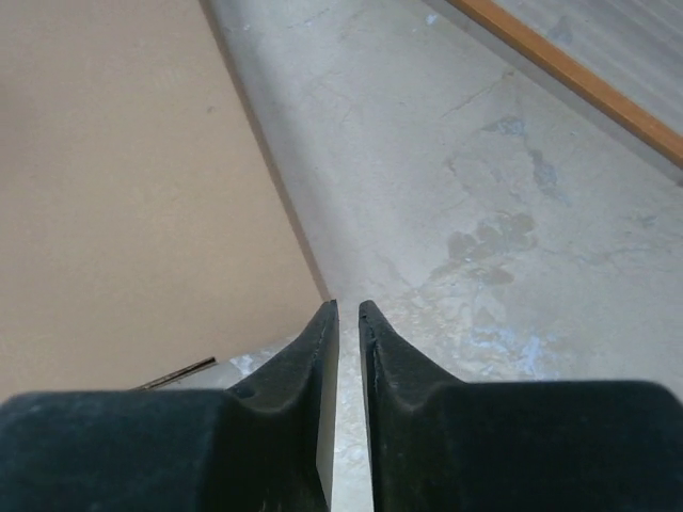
### Work out how far the point at <561, 94> is from the camera's viewpoint.
About 267 mm.

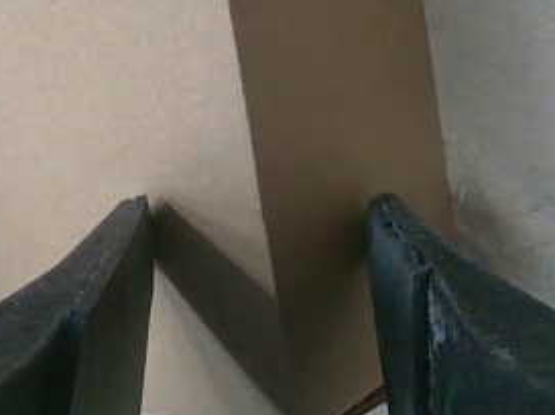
### Work out how far the point at <346, 155> is from the camera's viewpoint.
About 144 mm.

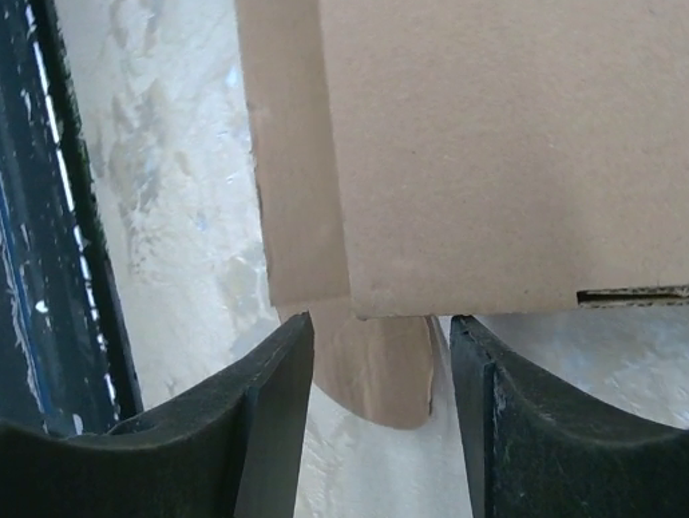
### Work out how far the point at <484, 19> is from the camera's viewpoint.
About 127 mm.

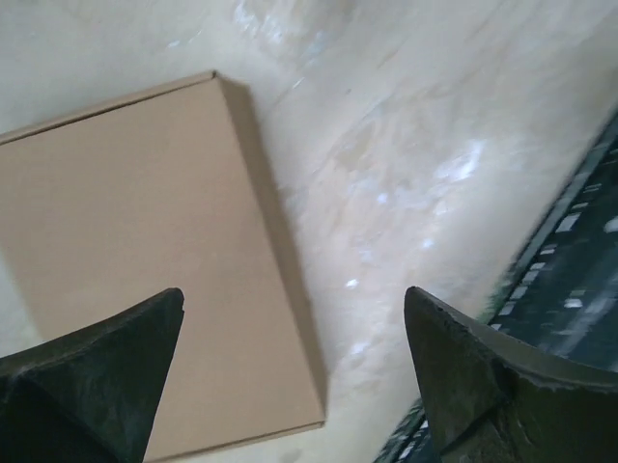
### Work out how far the point at <442, 103> is from the camera's viewpoint.
About 286 mm.

